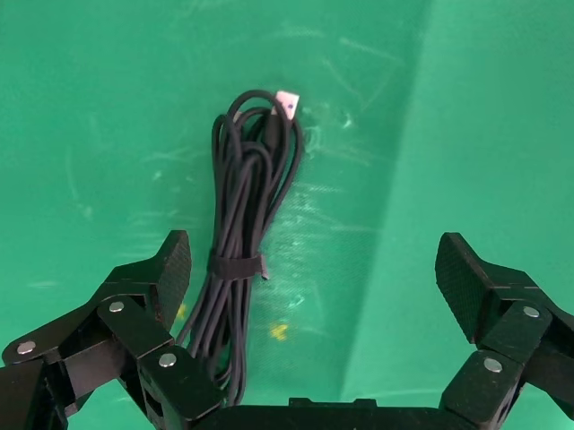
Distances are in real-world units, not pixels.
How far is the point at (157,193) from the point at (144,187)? ~0.7 centimeters
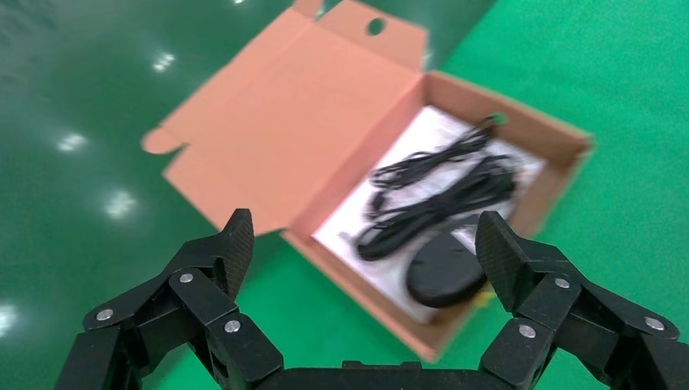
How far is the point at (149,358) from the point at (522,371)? ~9.7 centimeters
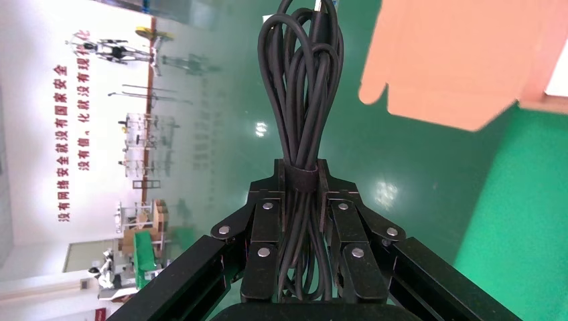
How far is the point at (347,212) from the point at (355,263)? ~3.0 centimeters
